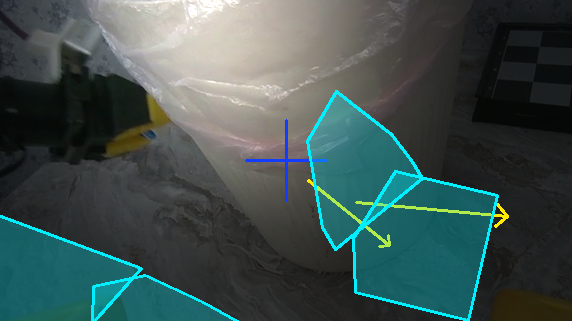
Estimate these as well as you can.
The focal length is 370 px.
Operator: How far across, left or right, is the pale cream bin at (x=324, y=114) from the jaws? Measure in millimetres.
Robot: right by 10 millimeters
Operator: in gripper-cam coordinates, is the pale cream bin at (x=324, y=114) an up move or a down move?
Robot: up
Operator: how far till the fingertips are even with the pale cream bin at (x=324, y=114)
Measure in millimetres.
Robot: 130 millimeters
